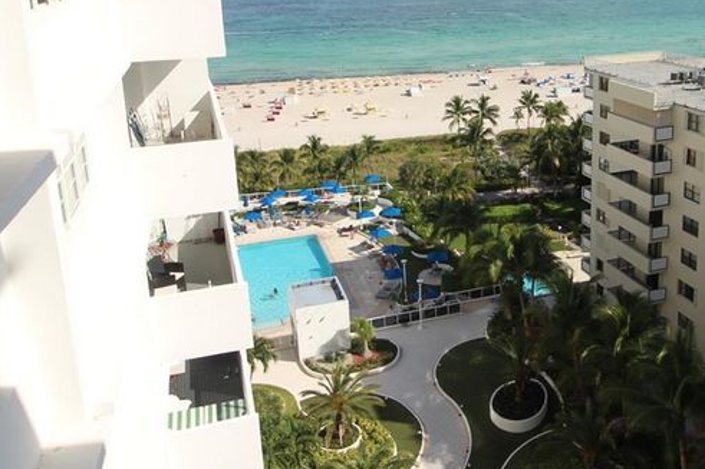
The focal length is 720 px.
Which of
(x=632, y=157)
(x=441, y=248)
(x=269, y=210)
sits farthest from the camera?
(x=269, y=210)

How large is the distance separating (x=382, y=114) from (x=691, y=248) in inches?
1702

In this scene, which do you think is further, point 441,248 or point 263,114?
point 263,114

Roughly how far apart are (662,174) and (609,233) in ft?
13.1

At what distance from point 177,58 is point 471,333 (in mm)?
22450

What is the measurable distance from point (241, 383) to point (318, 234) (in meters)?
28.6

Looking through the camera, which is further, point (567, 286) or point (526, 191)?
point (526, 191)

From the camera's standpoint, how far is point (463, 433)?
23792 mm

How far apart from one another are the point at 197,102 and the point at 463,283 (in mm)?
19180

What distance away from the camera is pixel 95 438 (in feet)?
17.0

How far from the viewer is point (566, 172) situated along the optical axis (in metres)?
43.2

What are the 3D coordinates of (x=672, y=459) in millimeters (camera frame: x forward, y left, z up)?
(18015, -7884, -5442)

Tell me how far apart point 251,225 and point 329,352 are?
14324 millimetres

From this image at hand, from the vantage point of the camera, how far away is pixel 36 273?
485 cm

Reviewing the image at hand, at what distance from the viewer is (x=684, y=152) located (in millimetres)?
24451

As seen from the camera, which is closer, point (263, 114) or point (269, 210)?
point (269, 210)

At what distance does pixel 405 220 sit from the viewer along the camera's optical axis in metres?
39.2

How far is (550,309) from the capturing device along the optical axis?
23.5 m

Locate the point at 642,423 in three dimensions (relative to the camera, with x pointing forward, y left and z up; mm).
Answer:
(17339, -6898, -4412)

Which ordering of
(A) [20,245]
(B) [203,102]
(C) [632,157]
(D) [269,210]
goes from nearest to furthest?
(A) [20,245] → (B) [203,102] → (C) [632,157] → (D) [269,210]

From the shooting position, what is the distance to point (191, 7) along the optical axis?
28.4 feet

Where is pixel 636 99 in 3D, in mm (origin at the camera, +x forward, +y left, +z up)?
(25318, -10455, 4936)

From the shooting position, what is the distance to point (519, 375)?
78.1 feet
